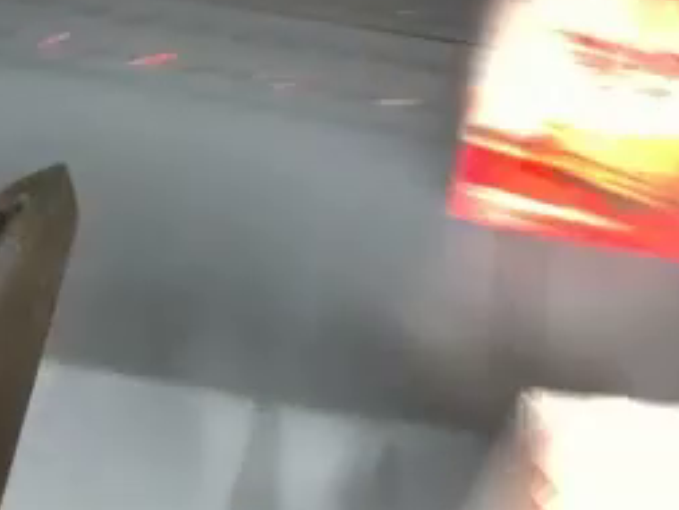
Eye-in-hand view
pixel x=495, y=178 range from camera - 407 mm
farther target (pixel x=293, y=87, pixel x=6, y=358) - Pixel x=293, y=87
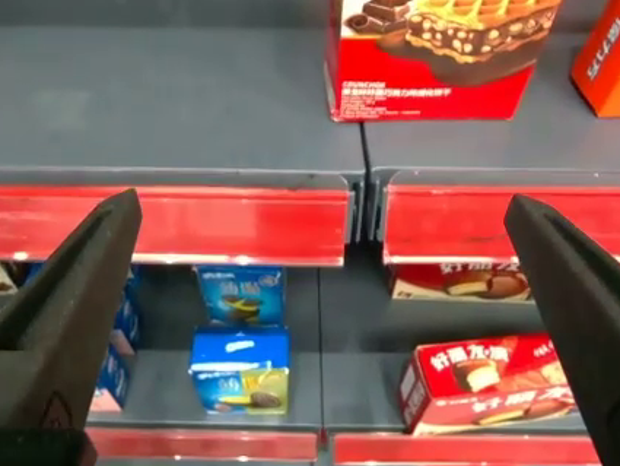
pixel x=197, y=158 range from camera - 227 mm
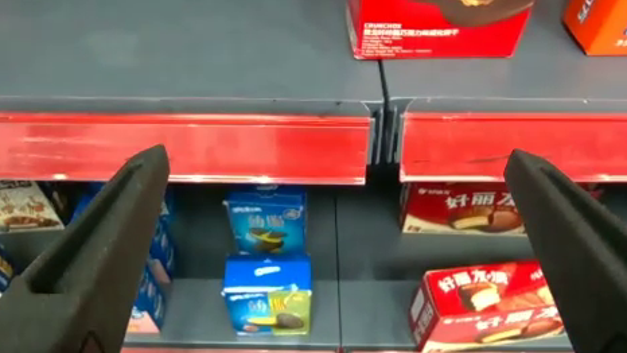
pixel x=359, y=212 range from camera - 671 mm
